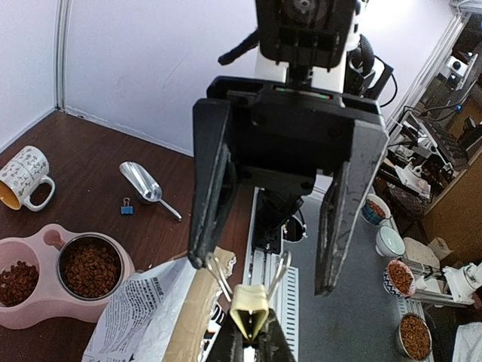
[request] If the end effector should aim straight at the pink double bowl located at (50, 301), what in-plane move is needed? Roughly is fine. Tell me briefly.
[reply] 302mm to the left and 184mm down, roughly.
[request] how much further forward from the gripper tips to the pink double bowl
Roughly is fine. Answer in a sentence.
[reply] The pink double bowl is 118mm ahead.
